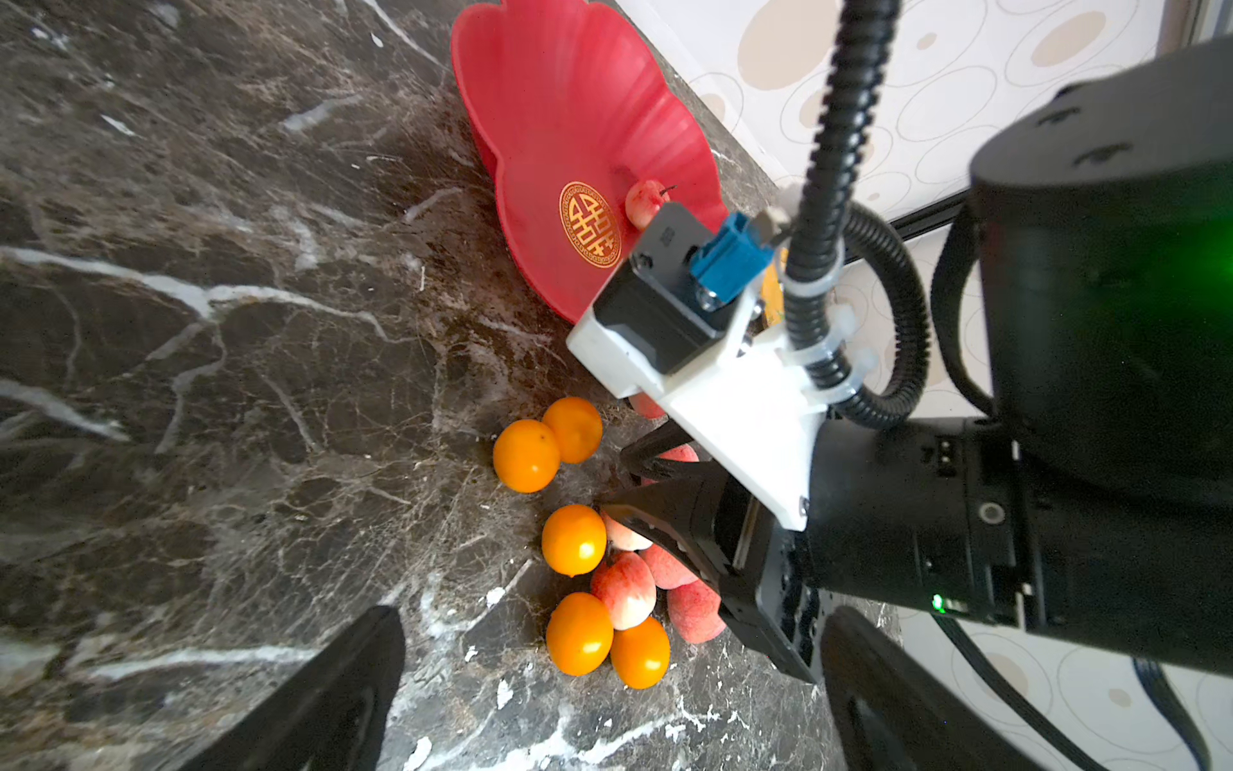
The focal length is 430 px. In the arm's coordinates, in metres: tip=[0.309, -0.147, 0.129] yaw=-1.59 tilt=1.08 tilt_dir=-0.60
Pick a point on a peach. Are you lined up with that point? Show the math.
Peach: at (623, 582)
Spot straight below the gripper: (397, 599)
Error right in the image ≈ 0.102 m
Error up in the image ≈ 0.003 m
Image right, in the arm's axes = (cos(yaw), sin(yaw)) = (cos(-1.59), sin(-1.59)) = (-0.019, -1.000)
Image up, in the arm's axes = (-sin(yaw), cos(yaw)) = (1.000, -0.019)
Move = error right × image right + error up × image up = 0.102 × (-0.019, -1.000) + 0.003 × (1.000, -0.019) = (0.001, -0.102) m
Goal = tip + move = (0.309, -0.147) + (0.001, -0.102) = (0.310, -0.249) m
Length of the move = √(0.001² + (-0.102)²) = 0.102 m
Lined up (within 0.02 m)? 0.102 ≥ 0.02, so no
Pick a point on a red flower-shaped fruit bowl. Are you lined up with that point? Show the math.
Red flower-shaped fruit bowl: at (580, 121)
Spot straight below the gripper: (397, 599)
Error right in the image ≈ 0.076 m
Error up in the image ≈ 0.296 m
Image right, in the arm's axes = (cos(yaw), sin(yaw)) = (cos(-1.59), sin(-1.59)) = (-0.019, -1.000)
Image up, in the arm's axes = (-sin(yaw), cos(yaw)) = (1.000, -0.019)
Move = error right × image right + error up × image up = 0.076 × (-0.019, -1.000) + 0.296 × (1.000, -0.019) = (0.295, -0.082) m
Goal = tip + move = (0.309, -0.147) + (0.295, -0.082) = (0.604, -0.229) m
Length of the move = √(0.295² + (-0.082)²) = 0.306 m
Lined up (within 0.02 m)? 0.306 ≥ 0.02, so no
